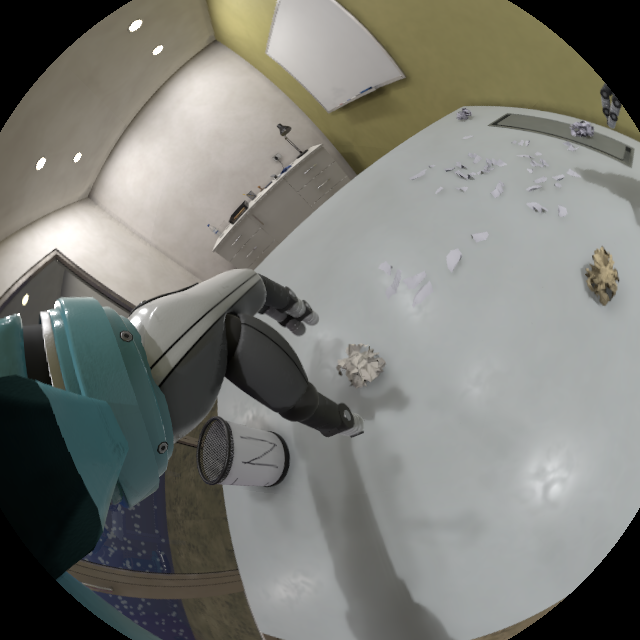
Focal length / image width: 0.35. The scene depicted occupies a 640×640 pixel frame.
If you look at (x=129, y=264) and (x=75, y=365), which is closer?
(x=75, y=365)

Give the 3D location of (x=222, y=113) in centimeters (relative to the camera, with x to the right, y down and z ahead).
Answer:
(-106.3, -225.2, 152.7)

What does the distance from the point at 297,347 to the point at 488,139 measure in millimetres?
700

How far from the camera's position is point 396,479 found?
0.186 metres

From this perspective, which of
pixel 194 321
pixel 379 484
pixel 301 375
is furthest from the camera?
pixel 379 484

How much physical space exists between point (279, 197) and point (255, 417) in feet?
7.149

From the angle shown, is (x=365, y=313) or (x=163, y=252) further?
(x=163, y=252)

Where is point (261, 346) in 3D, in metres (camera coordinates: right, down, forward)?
(-0.022, 0.010, 0.083)

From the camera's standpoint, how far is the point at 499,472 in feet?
0.406

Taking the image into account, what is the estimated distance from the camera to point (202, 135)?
162.4 cm

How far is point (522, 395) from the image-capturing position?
145mm

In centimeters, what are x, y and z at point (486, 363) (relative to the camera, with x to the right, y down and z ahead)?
(17.5, 4.6, 18.7)

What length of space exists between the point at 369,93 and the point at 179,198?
2265 mm

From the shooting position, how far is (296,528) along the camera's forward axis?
21.0 cm

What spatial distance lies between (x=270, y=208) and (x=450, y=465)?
237.0cm

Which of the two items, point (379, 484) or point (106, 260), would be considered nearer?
point (379, 484)

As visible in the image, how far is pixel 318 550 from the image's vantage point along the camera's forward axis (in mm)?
175

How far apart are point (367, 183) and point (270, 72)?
2305 mm

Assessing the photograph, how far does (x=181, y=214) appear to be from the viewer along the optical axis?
2122 millimetres

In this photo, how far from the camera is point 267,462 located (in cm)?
25.3

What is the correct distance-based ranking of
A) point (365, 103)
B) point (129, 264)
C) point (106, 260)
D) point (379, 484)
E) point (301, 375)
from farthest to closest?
1. point (129, 264)
2. point (106, 260)
3. point (365, 103)
4. point (379, 484)
5. point (301, 375)

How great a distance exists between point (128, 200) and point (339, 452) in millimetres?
3212

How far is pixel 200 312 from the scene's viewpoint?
2.68 inches
